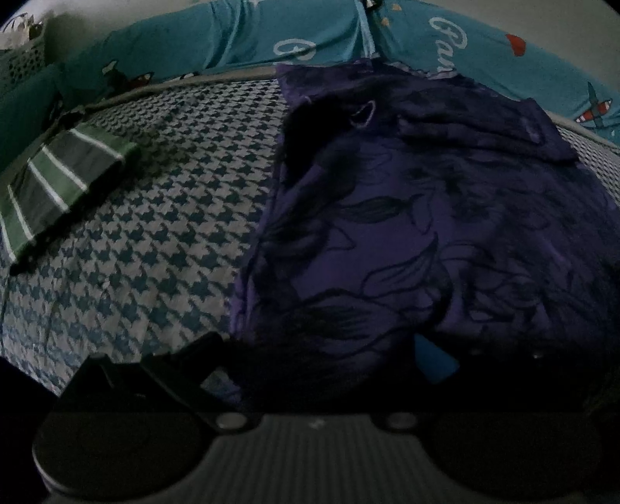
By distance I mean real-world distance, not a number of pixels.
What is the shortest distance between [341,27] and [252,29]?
15.8 cm

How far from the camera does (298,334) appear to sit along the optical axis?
0.465 feet

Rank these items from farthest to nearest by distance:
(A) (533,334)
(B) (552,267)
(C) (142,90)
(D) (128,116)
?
(C) (142,90) → (D) (128,116) → (B) (552,267) → (A) (533,334)

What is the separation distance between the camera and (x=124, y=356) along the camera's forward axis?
13.9 centimetres

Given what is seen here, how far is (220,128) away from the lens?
30.1cm

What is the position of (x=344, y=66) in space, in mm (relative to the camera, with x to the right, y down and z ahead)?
(43, -313, 371)

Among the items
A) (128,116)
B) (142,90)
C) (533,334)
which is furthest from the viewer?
(142,90)

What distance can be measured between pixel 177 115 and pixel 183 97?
0.082 m

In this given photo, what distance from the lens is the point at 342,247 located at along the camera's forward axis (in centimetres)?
18.1

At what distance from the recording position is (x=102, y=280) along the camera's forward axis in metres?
0.168

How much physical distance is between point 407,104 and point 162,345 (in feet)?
1.135

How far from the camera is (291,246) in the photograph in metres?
0.177

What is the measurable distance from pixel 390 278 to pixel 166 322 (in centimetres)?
13.5

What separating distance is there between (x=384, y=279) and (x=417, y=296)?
0.022 metres

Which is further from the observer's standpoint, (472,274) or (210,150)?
(210,150)

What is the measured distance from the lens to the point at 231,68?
41.1cm

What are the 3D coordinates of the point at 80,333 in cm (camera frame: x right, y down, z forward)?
(-16.0, 4.5, 14.3)

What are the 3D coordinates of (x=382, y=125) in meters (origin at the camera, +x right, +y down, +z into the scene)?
(0.066, -0.142, 0.259)

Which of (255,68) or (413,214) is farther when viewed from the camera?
(255,68)

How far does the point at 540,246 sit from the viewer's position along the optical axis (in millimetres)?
185

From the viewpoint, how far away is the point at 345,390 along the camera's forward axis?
0.126 metres

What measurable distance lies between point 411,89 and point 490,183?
186mm
